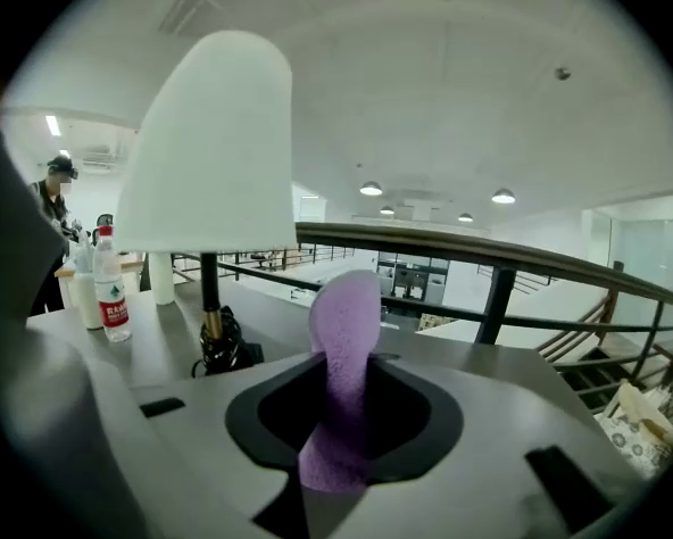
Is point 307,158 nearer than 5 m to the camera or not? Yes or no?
Yes
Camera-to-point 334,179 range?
4.68 m
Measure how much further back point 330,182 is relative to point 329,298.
4.53 m
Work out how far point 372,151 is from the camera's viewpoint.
3.55 m
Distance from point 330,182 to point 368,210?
2.43 m
